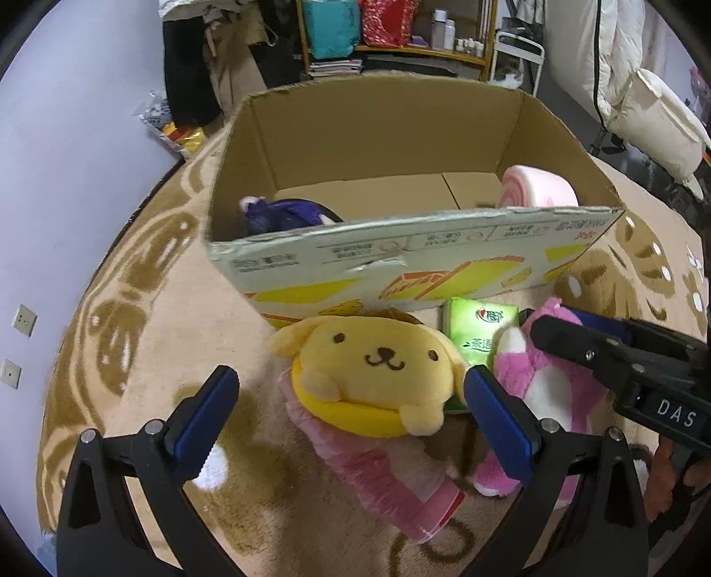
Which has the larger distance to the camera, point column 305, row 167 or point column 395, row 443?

Point column 305, row 167

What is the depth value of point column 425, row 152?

22.9 centimetres

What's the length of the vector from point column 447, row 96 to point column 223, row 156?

17.9 centimetres

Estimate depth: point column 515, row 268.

15.7 centimetres

